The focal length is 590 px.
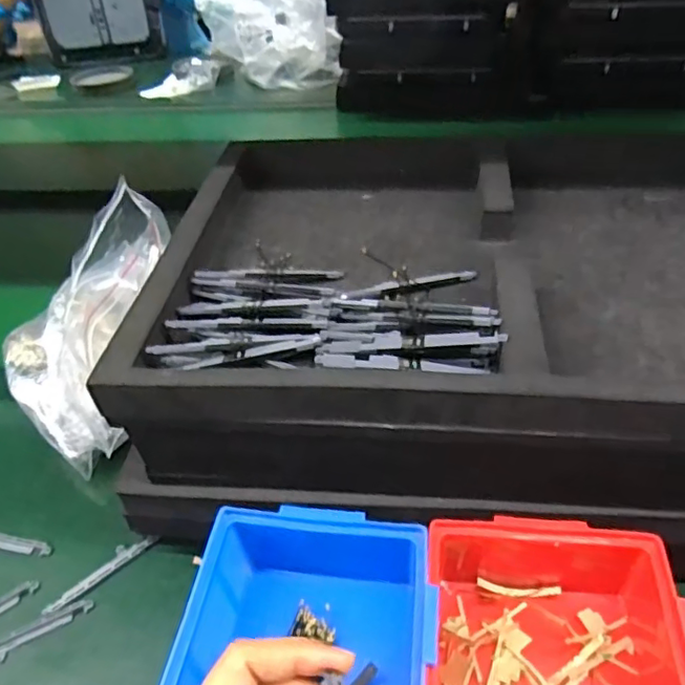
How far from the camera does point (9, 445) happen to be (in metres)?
0.461

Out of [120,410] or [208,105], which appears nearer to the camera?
[120,410]

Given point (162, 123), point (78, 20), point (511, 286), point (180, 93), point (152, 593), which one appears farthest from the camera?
point (162, 123)

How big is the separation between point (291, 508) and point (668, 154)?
1.357 ft

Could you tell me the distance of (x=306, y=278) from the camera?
0.387 meters

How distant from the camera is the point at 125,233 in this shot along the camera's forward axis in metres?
0.415

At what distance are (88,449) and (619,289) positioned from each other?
14.84 inches

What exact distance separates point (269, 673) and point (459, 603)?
17.4 centimetres

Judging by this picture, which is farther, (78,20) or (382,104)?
(78,20)

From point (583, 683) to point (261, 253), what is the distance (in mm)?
327

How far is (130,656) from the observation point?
1.139 ft

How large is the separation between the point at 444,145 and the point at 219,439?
11.88 inches

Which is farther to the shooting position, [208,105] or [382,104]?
[208,105]

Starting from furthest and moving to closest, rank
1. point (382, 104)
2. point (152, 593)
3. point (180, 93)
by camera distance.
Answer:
1. point (180, 93)
2. point (382, 104)
3. point (152, 593)

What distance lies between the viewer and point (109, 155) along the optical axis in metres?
1.410

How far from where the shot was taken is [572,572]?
35.2cm

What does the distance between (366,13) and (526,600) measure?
2.652ft

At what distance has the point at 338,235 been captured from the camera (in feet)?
1.412

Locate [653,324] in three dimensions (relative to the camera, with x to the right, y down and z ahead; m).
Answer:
(0.174, -0.010, 0.337)

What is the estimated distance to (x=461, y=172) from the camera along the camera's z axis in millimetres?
469

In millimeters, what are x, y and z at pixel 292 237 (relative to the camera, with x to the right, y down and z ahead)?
(-37, -76, 435)

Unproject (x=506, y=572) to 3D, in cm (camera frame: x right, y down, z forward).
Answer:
(10.1, 14.2, 36.2)

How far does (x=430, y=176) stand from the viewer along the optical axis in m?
0.477
